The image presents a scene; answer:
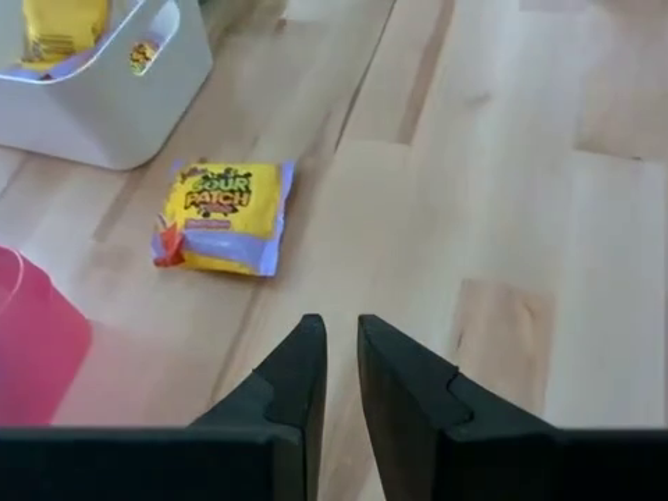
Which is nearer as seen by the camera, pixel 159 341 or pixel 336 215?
pixel 159 341

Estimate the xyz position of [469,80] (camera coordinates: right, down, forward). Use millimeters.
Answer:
(87, -110, 298)

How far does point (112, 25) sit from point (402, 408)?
377 mm

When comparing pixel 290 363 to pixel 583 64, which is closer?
pixel 290 363

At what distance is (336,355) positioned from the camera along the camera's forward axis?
217 mm

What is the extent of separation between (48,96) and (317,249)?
0.17 metres

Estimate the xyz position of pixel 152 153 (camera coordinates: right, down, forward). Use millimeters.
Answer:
(-122, -65, 295)

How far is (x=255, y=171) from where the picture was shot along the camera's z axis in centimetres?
26.7

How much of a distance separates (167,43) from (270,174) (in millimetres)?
110

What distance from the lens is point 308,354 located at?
82 millimetres

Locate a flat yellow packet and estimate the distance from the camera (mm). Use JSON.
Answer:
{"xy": [223, 216], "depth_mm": 246}

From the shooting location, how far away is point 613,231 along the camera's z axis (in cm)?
23.3

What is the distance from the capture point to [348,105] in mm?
301

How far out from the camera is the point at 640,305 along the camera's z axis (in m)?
0.21

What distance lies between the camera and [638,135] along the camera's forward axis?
10.25 inches

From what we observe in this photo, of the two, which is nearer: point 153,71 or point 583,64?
point 153,71

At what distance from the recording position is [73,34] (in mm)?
320

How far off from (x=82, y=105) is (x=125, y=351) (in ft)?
0.45
